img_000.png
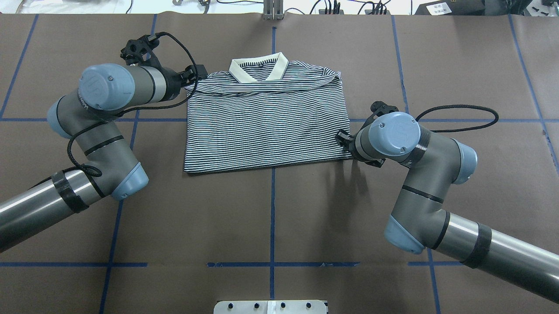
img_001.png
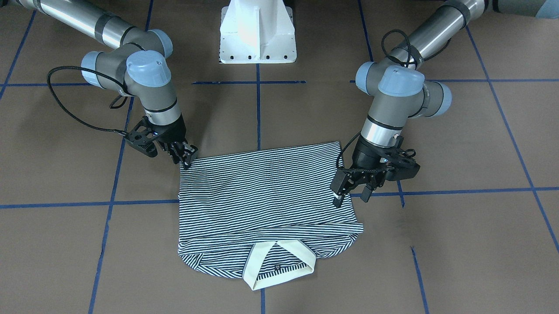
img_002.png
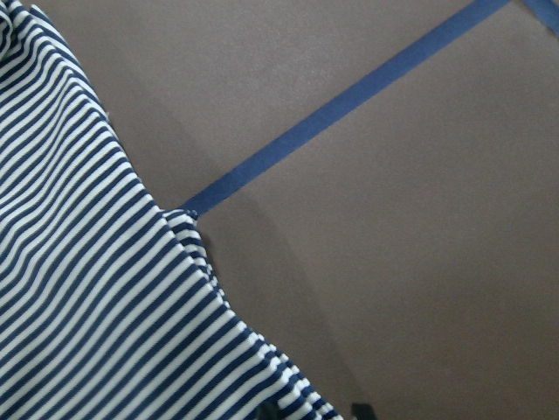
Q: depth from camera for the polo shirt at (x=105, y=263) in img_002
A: 158 mm
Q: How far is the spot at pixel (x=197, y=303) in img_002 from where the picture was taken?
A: 149 mm
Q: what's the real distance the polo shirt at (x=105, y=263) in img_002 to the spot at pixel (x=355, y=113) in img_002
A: 123 mm
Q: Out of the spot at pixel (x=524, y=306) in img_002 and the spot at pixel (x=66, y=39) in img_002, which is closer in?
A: the spot at pixel (x=524, y=306) in img_002
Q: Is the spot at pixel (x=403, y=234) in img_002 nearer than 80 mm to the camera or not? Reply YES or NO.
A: NO
